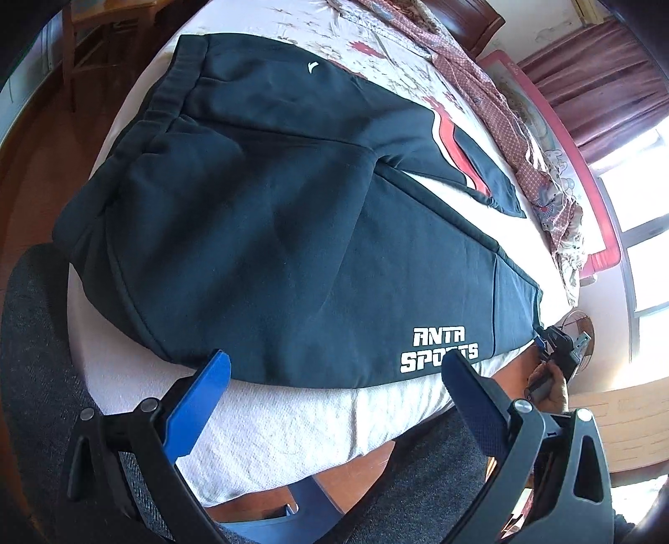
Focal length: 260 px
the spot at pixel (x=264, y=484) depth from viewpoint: 146 millimeters
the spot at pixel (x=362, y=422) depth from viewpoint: 204 millimeters
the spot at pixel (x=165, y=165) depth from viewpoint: 144 millimeters
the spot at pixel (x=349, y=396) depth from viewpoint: 202 millimeters
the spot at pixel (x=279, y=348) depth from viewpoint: 164 millimeters
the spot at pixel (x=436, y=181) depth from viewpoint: 363 millimeters
